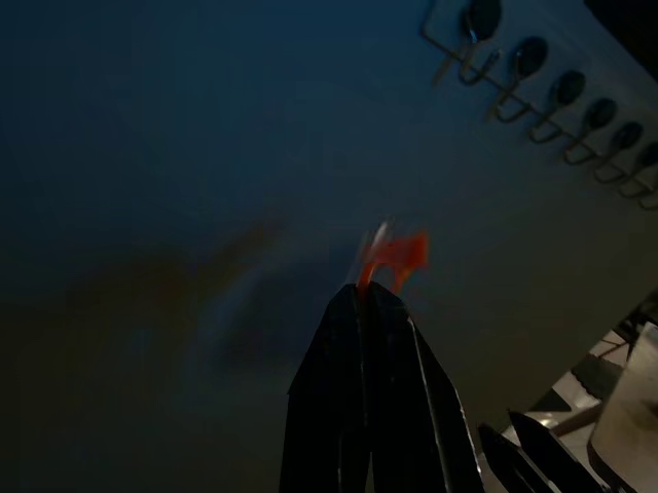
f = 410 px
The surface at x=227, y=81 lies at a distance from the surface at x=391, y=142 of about 9.0 cm.
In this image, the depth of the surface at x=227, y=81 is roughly 16.7 cm.
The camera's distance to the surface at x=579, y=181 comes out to 30.2 cm.
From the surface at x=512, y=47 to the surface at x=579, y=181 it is 13.7 cm.
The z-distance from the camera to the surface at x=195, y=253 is 20.3 cm.
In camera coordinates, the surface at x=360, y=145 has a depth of 21.1 cm.
